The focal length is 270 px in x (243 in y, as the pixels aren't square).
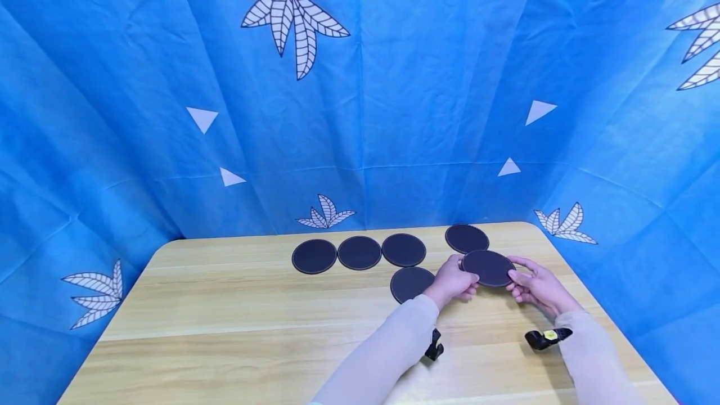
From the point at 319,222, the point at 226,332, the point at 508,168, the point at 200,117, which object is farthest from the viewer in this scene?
the point at 319,222

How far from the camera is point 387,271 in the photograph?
0.622 metres

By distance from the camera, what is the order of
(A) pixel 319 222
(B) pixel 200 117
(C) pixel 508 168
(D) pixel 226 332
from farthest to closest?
(A) pixel 319 222 > (C) pixel 508 168 > (D) pixel 226 332 > (B) pixel 200 117

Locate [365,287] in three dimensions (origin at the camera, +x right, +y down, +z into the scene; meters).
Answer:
(0.001, 0.212, 0.594)

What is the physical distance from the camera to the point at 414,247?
675mm

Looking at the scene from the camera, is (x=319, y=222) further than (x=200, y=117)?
Yes

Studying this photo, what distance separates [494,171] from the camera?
2.007ft

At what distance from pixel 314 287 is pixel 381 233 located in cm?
23.1

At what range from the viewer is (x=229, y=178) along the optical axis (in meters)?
0.579

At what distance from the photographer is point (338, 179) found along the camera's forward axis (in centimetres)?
60.3

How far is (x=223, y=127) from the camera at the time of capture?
494mm

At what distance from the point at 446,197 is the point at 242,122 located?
1.610 feet

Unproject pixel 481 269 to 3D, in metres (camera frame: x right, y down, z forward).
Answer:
(0.257, 0.163, 0.582)

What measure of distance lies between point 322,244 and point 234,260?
22.2 centimetres

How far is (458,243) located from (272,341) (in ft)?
1.595

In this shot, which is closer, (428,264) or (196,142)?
(196,142)

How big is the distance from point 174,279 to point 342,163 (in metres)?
0.502

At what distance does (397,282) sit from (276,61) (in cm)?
53.0

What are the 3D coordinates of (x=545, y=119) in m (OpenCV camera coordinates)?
(0.355, -0.180, 0.519)

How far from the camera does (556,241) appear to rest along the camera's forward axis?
0.697m

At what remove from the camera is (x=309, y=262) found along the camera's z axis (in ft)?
2.130

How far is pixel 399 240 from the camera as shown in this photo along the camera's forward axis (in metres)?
0.694

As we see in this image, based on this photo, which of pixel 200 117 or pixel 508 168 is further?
pixel 508 168
